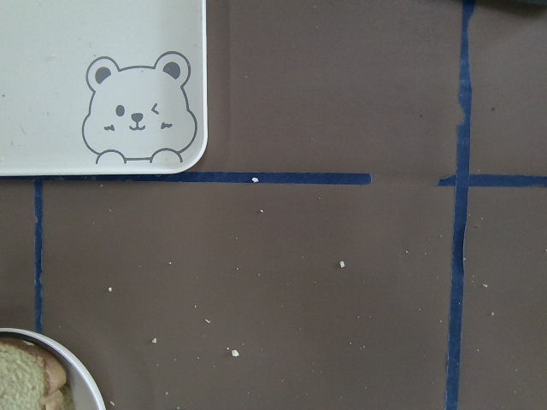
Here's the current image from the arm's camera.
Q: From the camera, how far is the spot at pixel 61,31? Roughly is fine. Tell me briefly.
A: Around 39 centimeters.
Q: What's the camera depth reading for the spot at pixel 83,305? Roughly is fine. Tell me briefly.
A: Looks like 39 centimeters.
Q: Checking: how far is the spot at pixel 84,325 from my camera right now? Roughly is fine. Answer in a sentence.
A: It's about 39 centimeters away.
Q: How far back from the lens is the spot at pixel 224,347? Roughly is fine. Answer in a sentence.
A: That's 37 centimeters.
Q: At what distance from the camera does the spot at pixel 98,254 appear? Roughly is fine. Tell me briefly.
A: Depth: 39 centimeters.
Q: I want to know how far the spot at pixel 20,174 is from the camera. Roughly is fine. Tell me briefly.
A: Roughly 39 centimeters from the viewpoint.
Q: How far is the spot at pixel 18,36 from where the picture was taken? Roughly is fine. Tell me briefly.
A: Estimated at 39 centimeters.
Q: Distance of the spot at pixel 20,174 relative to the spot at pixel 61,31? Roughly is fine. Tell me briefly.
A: roughly 15 centimeters
